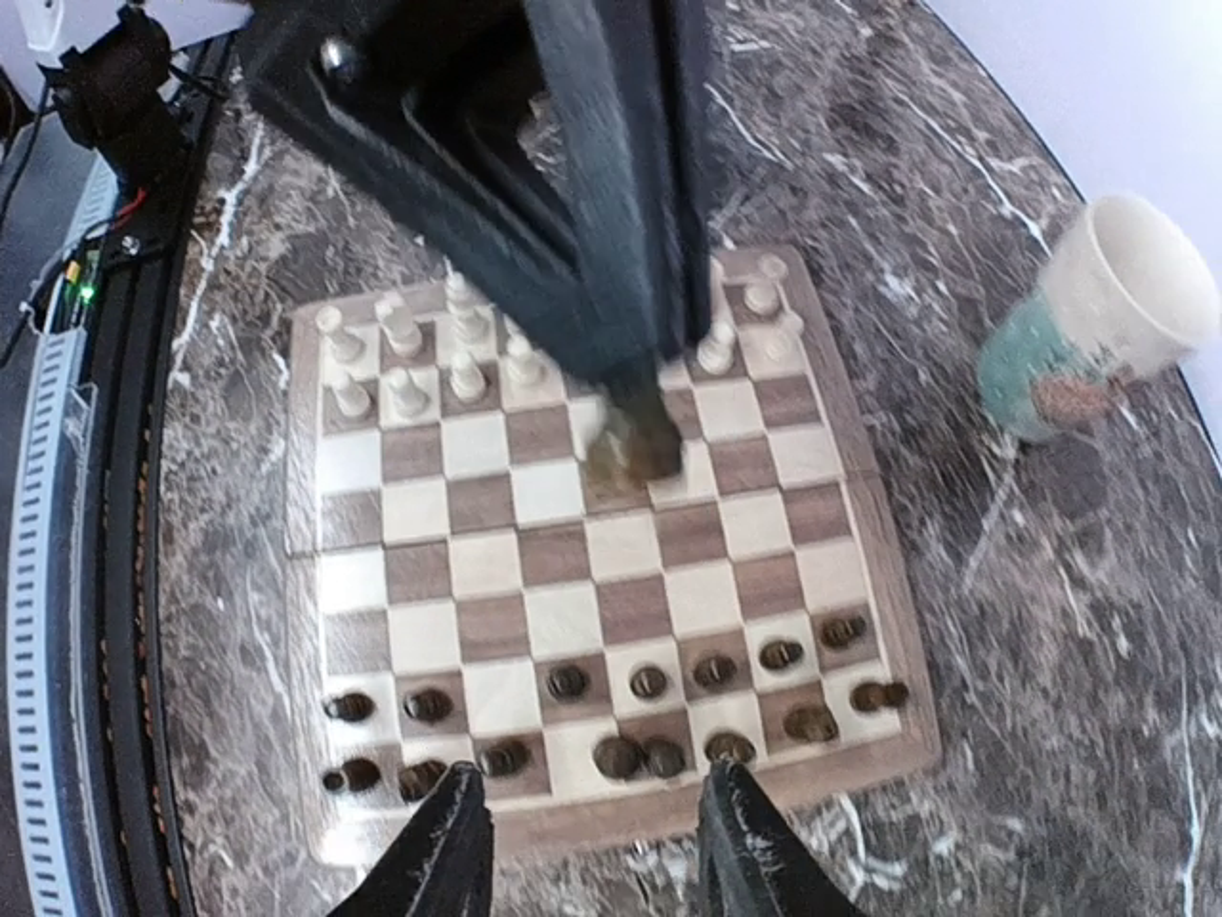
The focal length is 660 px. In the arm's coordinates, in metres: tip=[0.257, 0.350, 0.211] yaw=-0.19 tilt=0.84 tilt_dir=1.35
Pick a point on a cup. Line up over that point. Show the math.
Cup: at (1121, 304)
Going straight down, the gripper lands at: (582, 747)
Error right in the image ~ 0.232 m
Error up in the image ~ 0.158 m
Image right, in the arm's axes = (cos(yaw), sin(yaw)) = (cos(-0.19), sin(-0.19)) = (0.982, -0.189)
Image up, in the arm's axes = (-sin(yaw), cos(yaw)) = (0.189, 0.982)
Move = error right * image right + error up * image up = 0.232 * (0.982, -0.189) + 0.158 * (0.189, 0.982) = (0.258, 0.111) m
New position = tip + move = (0.257, 0.350) + (0.258, 0.111) = (0.515, 0.461) m
Distance to move = sqrt(0.258**2 + 0.111**2) = 0.281 m
Lined up to begin with (within 0.02 m)? 0.281 >= 0.02, so no
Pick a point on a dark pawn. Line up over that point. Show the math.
Dark pawn: at (617, 755)
Going straight down, the gripper lands at: (582, 747)
Error right in the image ~ 0.014 m
Error up in the image ~ -0.003 m
Image right, in the arm's axes = (cos(yaw), sin(yaw)) = (cos(-0.19), sin(-0.19)) = (0.982, -0.189)
Image up, in the arm's axes = (-sin(yaw), cos(yaw)) = (0.189, 0.982)
Move = error right * image right + error up * image up = 0.014 * (0.982, -0.189) + (-0.003) * (0.189, 0.982) = (0.013, -0.006) m
New position = tip + move = (0.257, 0.350) + (0.013, -0.006) = (0.270, 0.344) m
Distance to move = sqrt(0.013**2 + (-0.006)**2) = 0.014 m
Lined up to begin with (within 0.02 m)? 0.014 < 0.02, so yes
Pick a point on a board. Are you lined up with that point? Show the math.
Board: at (461, 564)
Going straight down, the gripper lands at: (582, 747)
Error right in the image ~ -0.054 m
Error up in the image ~ 0.078 m
Image right, in the arm's axes = (cos(yaw), sin(yaw)) = (cos(-0.19), sin(-0.19)) = (0.982, -0.189)
Image up, in the arm's axes = (-sin(yaw), cos(yaw)) = (0.189, 0.982)
Move = error right * image right + error up * image up = -0.054 * (0.982, -0.189) + 0.078 * (0.189, 0.982) = (-0.038, 0.087) m
New position = tip + move = (0.257, 0.350) + (-0.038, 0.087) = (0.219, 0.437) m
Distance to move = sqrt((-0.038)**2 + 0.087**2) = 0.095 m
Lined up (within 0.02 m)? 0.095 >= 0.02, so no
